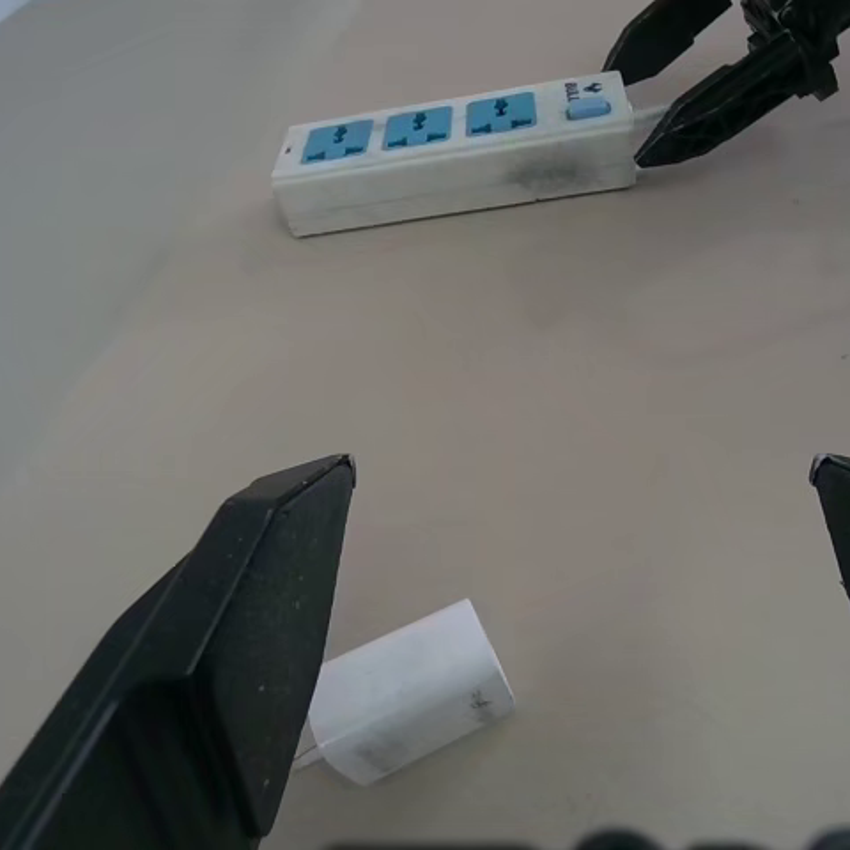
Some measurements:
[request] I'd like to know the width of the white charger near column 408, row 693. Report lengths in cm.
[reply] Approximately 4.7 centimetres.
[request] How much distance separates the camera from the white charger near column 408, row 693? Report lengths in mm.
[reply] Its depth is about 167 millimetres.
